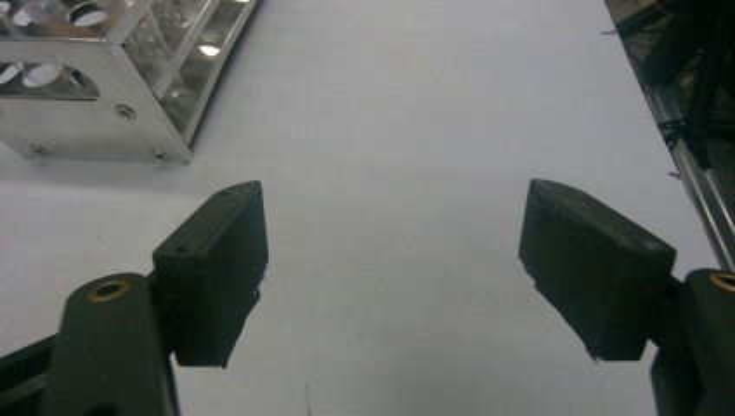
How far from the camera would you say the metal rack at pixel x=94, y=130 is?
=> 7.4 inches
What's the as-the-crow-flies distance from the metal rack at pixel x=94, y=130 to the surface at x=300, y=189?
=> 4.2 inches
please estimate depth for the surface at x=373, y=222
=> 6.9 inches
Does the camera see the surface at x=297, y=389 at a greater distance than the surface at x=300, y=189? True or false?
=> False
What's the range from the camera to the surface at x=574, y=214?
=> 3.1 inches
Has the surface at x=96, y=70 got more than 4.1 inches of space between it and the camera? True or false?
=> True
